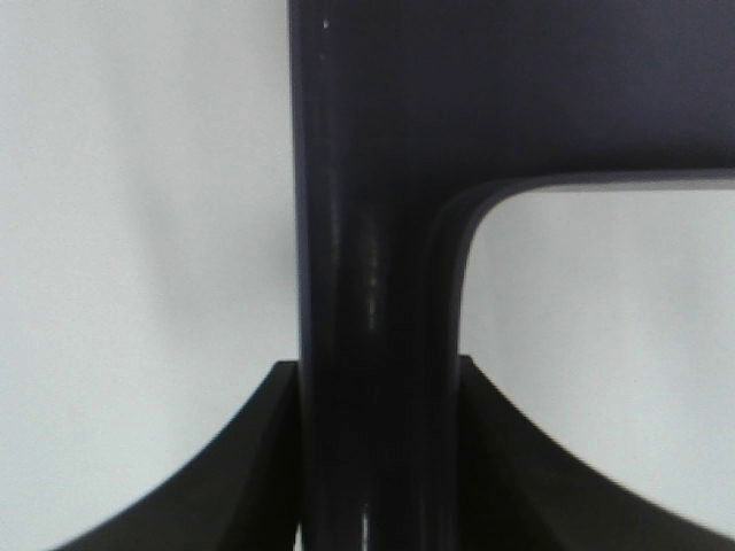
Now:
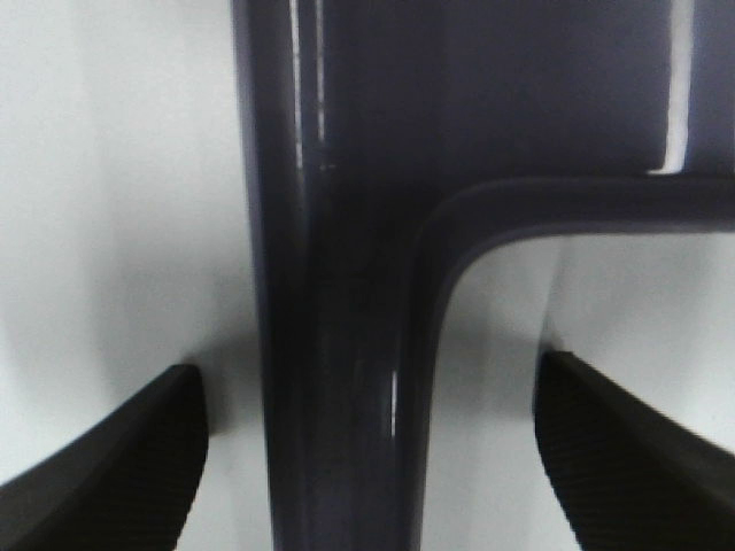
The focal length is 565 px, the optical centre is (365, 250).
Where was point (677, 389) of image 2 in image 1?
[603, 351]
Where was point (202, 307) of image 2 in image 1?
[288, 301]
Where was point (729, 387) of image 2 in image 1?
[640, 349]
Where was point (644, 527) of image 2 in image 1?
on the gripper
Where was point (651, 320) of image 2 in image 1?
[578, 302]
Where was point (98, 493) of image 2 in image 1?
on the gripper
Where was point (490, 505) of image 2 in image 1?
hidden
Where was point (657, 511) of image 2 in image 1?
on the gripper
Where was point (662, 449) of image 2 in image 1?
on the gripper
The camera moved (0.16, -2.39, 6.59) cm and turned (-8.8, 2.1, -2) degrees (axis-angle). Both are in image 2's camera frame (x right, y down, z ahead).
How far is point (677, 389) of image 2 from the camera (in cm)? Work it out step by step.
In image 1: (603, 351)
Lens distortion: small
Corrected for the turn = (603, 351) rotated by (8.8, -2.1, 2) degrees = (573, 270)
Shift in y = 270 − 389 = -119 px
Pixels from centre = 270 − 250 = 20 px
Depth = (focal length × move down − pixels from centre × move ahead) ÷ shift = (565 × (-2.39) − 20 × 6.59) ÷ (-119) = (-1350.35 − 131.8) ÷ (-119) = -1482.15 ÷ (-119) = 12.5 cm
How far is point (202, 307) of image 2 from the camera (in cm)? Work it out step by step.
In image 1: (288, 301)
Lens distortion: small
Corrected for the turn = (288, 301) rotated by (8.8, -2.1, 2) degrees = (267, 211)
Shift in y = 211 − 307 = -96 px
Pixels from centre = 211 − 250 = -39 px
Depth = (focal length × move down − pixels from centre × move ahead) ÷ shift = (565 × (-2.39) − (-39) × 6.59) ÷ (-96) = (-1350.35 − (-257.01)) ÷ (-96) = -1093.34 ÷ (-96) = 11.4 cm
